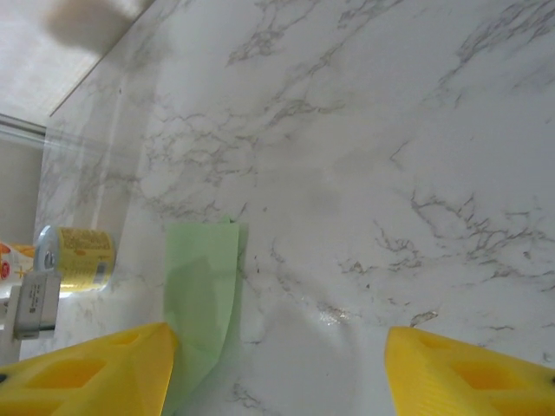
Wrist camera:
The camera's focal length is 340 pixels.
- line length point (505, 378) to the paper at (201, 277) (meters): 0.247
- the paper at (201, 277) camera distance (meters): 0.287
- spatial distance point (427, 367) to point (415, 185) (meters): 0.129
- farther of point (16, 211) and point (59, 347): point (16, 211)
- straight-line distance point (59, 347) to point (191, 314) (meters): 0.311
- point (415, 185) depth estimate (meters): 0.181
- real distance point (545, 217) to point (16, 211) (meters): 0.831
